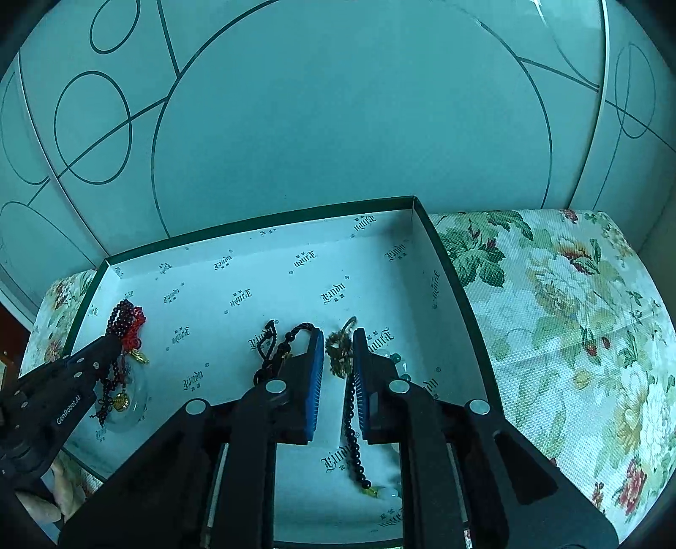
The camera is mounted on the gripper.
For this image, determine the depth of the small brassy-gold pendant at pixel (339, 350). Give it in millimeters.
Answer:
approximately 142 millimeters
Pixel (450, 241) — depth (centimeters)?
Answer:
approximately 20.2 centimeters
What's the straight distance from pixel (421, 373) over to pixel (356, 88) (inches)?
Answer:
approximately 8.5 inches
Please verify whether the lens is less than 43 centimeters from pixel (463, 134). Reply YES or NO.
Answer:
YES
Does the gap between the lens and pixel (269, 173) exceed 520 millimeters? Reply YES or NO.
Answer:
NO
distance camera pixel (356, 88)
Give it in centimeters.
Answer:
approximately 17.6 centimeters
